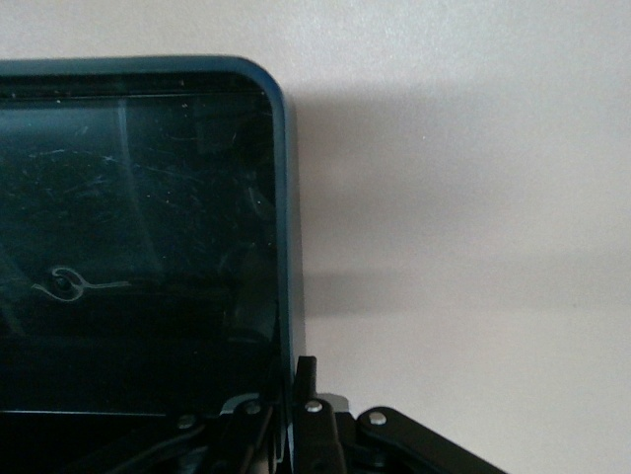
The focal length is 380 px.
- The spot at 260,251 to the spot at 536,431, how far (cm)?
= 23.5
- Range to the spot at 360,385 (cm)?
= 26.2
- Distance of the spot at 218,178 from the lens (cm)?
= 21.0
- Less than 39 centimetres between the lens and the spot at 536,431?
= yes
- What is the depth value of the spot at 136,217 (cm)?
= 22.0
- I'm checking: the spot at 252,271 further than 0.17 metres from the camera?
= yes
